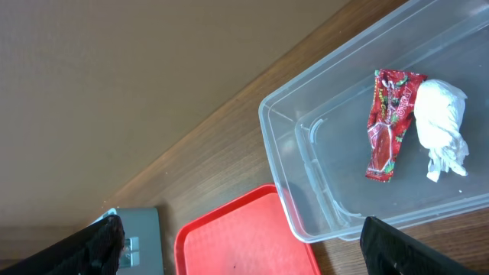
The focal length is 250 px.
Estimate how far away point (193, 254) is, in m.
0.493
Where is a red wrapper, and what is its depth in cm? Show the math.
Location: (398, 83)
Edge pixels: (385, 181), (401, 71)
Size in the image = √((401 − 385)² + (181 − 71)²) = 111 px
Physical size ≈ 13.3 cm
Distance = focal length × physical size / size in the image = 250 × 13.3 / 111 = 30.0 cm
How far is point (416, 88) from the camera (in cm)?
28.9
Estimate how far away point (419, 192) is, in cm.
28.0
